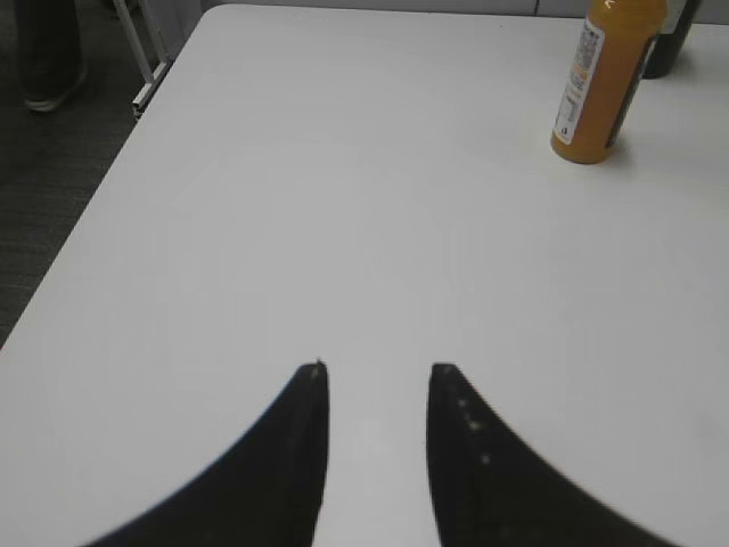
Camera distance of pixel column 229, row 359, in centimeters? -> Approx. 39.1 cm.
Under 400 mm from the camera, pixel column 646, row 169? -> No.
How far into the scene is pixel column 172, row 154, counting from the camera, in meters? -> Approx. 0.536 m.
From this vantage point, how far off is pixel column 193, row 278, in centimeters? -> Approx. 43.7 cm.
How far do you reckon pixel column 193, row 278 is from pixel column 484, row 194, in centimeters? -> Approx. 24.9 cm.
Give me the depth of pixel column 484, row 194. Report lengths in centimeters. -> Approx. 47.7 cm.
